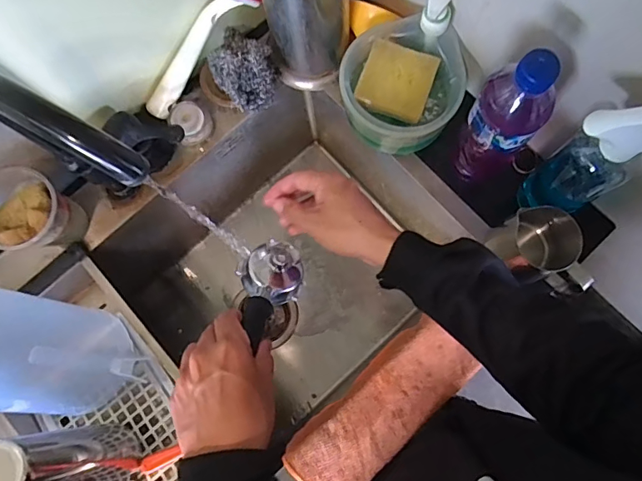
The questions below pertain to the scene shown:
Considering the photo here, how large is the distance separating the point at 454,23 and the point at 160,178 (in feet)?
1.316

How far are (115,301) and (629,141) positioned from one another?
57.7 centimetres

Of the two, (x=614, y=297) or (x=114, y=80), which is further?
(x=614, y=297)

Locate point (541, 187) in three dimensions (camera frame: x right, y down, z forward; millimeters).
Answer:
(252, -60, 523)

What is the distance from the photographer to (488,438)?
15.25 inches

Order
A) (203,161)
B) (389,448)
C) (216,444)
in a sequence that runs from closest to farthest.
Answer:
(216,444) < (389,448) < (203,161)

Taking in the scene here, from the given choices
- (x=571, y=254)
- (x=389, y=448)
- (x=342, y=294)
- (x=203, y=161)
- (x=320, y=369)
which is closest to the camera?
(x=571, y=254)

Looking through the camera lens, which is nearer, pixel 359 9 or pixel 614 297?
pixel 359 9

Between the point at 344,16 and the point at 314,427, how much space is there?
47.3cm

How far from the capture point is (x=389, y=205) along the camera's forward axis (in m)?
0.753

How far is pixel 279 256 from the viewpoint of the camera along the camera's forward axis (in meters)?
0.533

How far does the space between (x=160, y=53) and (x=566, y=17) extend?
0.430 metres

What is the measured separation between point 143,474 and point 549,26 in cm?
63.2

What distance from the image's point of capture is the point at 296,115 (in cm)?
70.1

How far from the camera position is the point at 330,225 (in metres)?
0.443

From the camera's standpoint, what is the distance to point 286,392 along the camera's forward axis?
0.762 m

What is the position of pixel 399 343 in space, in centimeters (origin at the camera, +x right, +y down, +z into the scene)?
(9.6, 12.5, 56.6)

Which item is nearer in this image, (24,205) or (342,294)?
(24,205)

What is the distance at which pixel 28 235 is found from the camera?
0.518 m

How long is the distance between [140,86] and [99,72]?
55mm

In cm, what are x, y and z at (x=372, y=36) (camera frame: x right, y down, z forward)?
(6.0, -23.6, 54.0)

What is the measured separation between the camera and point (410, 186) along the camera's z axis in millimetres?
615

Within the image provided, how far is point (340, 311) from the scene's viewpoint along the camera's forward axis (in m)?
0.776
